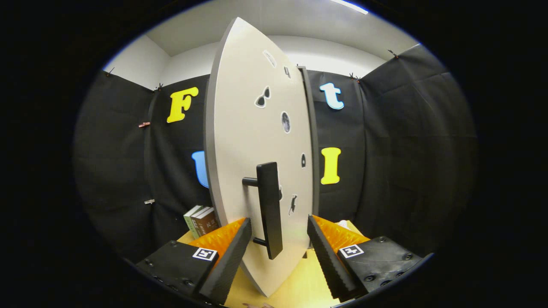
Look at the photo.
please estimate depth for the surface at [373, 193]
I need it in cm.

84.3 centimeters

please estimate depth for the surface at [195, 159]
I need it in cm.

76.0 centimeters

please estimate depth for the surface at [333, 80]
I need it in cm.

85.3 centimeters

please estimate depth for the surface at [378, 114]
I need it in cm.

76.9 centimeters

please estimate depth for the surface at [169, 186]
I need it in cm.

74.5 centimeters

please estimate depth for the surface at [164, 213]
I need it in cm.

69.0 centimeters

